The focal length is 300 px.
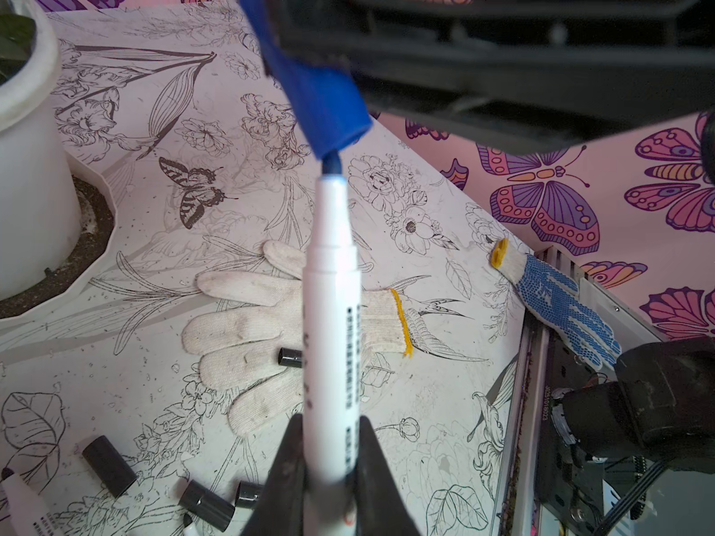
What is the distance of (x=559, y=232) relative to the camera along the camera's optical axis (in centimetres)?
57.1

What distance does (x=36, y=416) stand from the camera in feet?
0.563

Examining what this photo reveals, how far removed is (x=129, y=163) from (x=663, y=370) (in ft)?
1.712

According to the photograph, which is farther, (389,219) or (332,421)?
(389,219)

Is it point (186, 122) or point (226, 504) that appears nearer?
point (226, 504)

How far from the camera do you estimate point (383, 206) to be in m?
0.431

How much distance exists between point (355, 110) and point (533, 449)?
0.390 meters

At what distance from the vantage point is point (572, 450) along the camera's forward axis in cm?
34.5

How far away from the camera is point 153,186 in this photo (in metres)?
0.282

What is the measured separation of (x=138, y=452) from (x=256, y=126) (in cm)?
36.0

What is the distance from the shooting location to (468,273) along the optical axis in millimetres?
442

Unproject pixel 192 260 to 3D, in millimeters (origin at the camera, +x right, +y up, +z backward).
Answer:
(-154, 7, -266)

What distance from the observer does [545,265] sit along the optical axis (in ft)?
1.747

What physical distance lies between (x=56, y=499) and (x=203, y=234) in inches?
7.90

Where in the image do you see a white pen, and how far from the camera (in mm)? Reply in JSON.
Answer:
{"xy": [332, 302], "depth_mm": 65}

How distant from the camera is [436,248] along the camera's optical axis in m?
0.439

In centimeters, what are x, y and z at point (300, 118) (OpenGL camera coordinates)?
(-1.2, 2.9, -6.1)

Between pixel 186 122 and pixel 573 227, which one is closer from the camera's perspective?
pixel 186 122
